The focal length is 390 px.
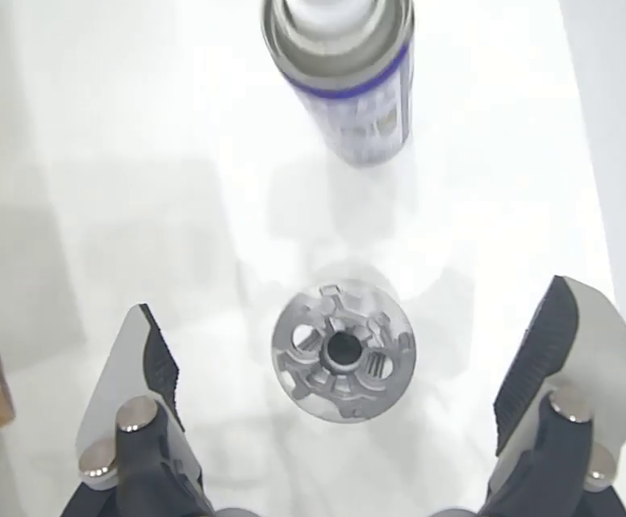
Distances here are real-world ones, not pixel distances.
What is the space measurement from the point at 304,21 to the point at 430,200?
4.55 inches

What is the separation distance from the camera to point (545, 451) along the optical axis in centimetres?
6.3

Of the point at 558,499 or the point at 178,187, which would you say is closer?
the point at 558,499

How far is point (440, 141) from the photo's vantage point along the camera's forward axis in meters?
0.191

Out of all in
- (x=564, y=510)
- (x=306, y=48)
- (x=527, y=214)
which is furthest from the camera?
(x=527, y=214)

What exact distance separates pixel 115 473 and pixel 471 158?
18.3 centimetres

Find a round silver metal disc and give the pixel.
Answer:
[344,362]

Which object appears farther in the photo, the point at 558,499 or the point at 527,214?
the point at 527,214

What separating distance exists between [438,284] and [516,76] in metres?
0.112

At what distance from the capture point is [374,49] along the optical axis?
10.6cm

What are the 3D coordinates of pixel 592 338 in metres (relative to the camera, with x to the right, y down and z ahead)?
(0.059, 0.018, 0.075)

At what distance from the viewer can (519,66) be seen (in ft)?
0.586

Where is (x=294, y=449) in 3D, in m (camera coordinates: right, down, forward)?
(-0.011, 0.107, 0.219)

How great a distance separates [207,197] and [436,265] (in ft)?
0.421

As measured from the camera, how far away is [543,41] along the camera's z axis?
0.575 ft

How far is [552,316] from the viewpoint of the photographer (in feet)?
0.285

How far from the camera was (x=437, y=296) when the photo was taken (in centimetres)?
19.5

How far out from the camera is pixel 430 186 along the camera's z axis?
0.193m
